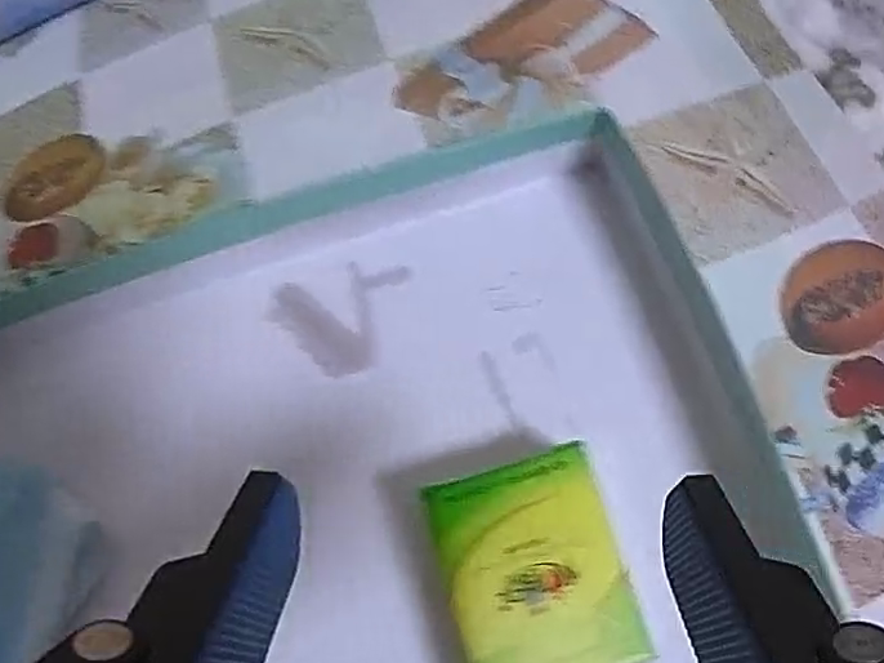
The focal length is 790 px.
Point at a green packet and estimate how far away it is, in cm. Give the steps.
Pixel: (526, 550)
Opposite edges: (450, 602), (618, 550)
Apparent span = √((618 − 450)² + (602 − 550)²) = 176 px
Real span ≈ 4.5 cm
Depth = focal length × real span ÷ apparent span = 790 × 4.5 ÷ 176 = 20.2 cm
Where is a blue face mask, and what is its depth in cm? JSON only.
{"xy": [18, 561], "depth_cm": 20.3}
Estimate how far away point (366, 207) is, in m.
0.260
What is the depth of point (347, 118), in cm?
28.8
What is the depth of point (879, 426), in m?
0.225
